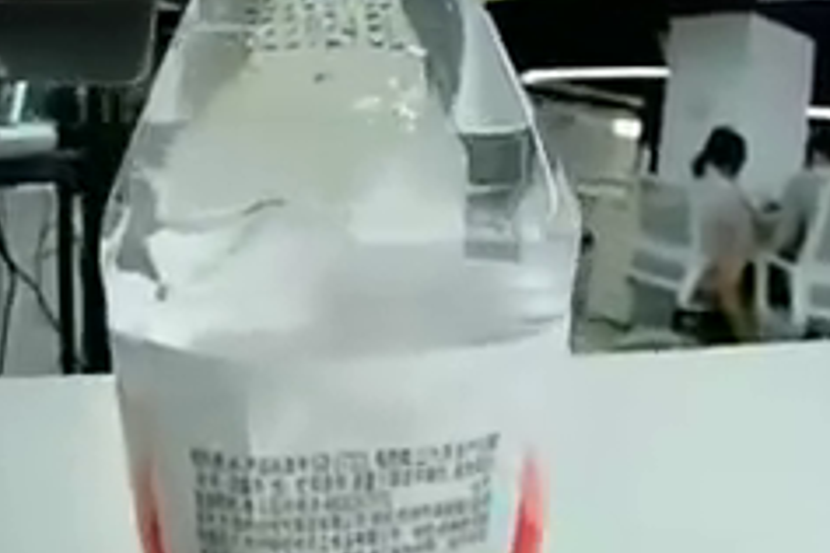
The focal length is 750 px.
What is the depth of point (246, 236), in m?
0.066
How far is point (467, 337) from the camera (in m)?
0.068
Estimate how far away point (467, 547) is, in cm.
7.5
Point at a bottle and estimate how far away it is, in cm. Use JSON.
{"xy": [344, 229], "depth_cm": 6.6}
